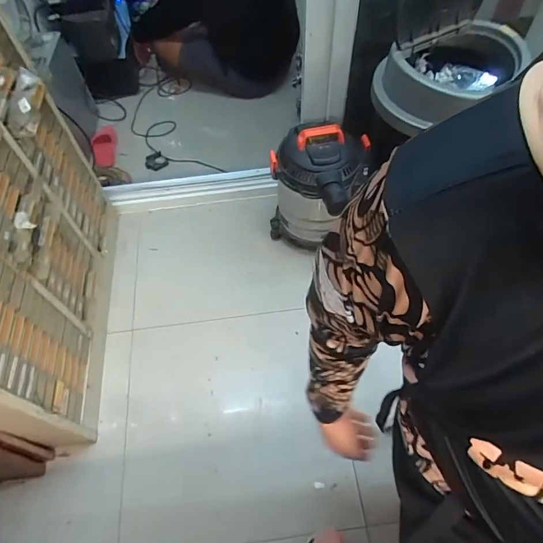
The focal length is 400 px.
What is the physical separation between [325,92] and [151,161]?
830mm

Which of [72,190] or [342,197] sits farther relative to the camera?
[72,190]

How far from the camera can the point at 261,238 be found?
143.6 cm

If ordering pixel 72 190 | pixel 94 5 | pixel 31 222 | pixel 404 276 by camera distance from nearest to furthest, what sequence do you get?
pixel 404 276, pixel 31 222, pixel 72 190, pixel 94 5

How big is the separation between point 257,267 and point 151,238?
1.357 feet

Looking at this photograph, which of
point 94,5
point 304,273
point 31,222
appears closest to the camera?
point 31,222

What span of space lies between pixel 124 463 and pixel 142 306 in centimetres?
46.8

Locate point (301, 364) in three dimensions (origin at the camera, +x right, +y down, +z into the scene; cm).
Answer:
(8.9, 27.8, 119.6)

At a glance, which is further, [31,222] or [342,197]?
[342,197]

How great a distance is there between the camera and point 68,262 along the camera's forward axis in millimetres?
1078

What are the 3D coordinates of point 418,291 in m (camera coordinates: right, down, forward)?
(0.089, 0.012, 0.241)

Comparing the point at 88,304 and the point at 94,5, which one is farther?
the point at 94,5

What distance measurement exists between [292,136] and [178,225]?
552mm

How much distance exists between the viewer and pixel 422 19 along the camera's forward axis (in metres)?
0.969

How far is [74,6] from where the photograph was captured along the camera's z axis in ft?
5.334

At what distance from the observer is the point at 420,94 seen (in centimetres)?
102.0

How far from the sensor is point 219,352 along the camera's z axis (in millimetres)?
1207

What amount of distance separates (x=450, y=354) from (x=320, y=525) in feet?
3.020

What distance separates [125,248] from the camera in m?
1.435

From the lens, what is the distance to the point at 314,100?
1317 millimetres

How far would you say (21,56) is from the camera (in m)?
0.932

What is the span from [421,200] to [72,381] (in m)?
1.036

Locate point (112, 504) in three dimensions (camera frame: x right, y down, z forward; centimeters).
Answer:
(-41.4, 60.6, 104.0)
